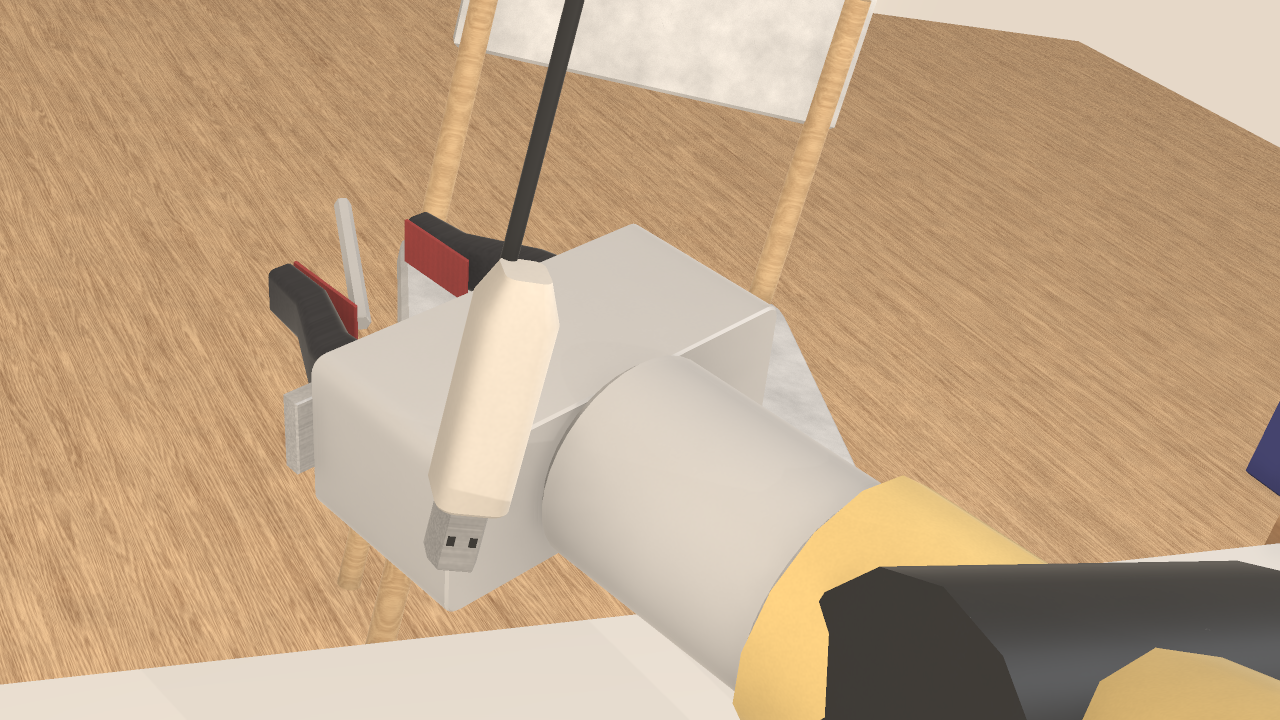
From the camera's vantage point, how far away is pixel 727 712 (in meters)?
0.725

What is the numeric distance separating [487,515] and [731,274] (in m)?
2.977

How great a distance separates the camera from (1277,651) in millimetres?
337

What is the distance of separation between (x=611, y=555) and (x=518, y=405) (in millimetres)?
163

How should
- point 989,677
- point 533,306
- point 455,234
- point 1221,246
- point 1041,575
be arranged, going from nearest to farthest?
point 533,306 → point 989,677 → point 1041,575 → point 455,234 → point 1221,246

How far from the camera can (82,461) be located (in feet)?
6.776

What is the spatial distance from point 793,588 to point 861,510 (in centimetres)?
2.4

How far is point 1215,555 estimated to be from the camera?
993 mm

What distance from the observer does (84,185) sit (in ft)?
9.146

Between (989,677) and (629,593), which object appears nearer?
(989,677)

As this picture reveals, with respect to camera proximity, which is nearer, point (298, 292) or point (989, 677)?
point (989, 677)

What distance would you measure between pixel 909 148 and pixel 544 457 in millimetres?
4055

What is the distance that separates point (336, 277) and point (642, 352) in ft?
7.731

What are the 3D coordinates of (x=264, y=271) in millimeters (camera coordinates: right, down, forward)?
(-607, -143, 2680)

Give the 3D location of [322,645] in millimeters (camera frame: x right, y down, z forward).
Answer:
(-358, 322, 1870)

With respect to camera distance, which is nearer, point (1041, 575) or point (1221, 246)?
point (1041, 575)

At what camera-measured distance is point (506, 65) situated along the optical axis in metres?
4.053

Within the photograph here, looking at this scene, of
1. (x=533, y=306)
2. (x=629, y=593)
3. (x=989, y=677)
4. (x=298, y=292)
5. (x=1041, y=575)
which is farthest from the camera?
(x=298, y=292)

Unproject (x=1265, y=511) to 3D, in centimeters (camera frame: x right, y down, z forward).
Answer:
(109.2, 26.4, 289.4)

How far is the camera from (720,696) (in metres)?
0.734

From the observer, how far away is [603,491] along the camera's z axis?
1.316 feet

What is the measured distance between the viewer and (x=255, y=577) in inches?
76.72

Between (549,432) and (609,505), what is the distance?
0.081ft
